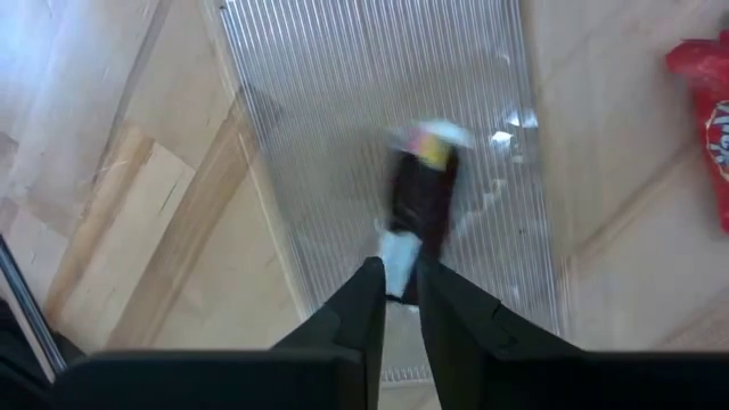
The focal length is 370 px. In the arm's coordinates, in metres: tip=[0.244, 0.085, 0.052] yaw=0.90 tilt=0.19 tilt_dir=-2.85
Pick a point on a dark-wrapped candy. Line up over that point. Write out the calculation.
Dark-wrapped candy: at (424, 194)
Where the gripper would land: (410, 224)
Error right in the image ≈ 0.005 m
Error up in the image ≈ 0.013 m
Image right, in the arm's axes = (cos(yaw), sin(yaw)) = (cos(0.90), sin(0.90)) = (0.622, 0.783)
Image up, in the arm's axes = (-sin(yaw), cos(yaw)) = (-0.783, 0.622)
Move = error right · image right + error up · image up = 0.005 · (0.622, 0.783) + 0.013 · (-0.783, 0.622) = (-0.007, 0.012) m
Target = tip + move = (0.244, 0.085) + (-0.007, 0.012) = (0.237, 0.097) m
Distance to move = √((-0.007)² + 0.012²) = 0.014 m
Already lined up (within 0.02 m)? 0.014 < 0.02, so yes
